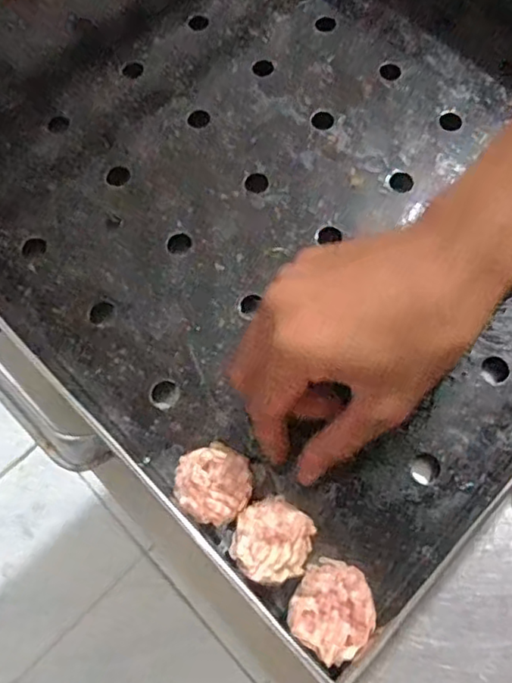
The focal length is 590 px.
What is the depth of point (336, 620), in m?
0.271
